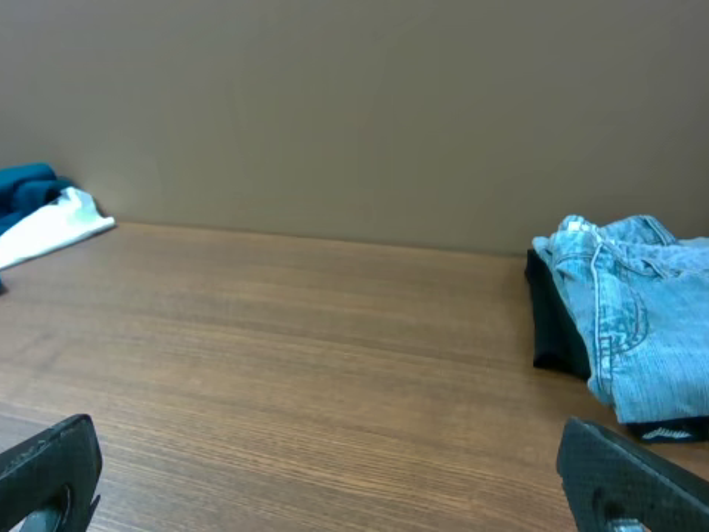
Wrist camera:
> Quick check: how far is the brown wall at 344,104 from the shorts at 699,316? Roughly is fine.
16 inches
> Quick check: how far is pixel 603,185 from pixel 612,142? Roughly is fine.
2 inches
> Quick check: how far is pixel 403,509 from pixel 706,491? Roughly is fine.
10 inches
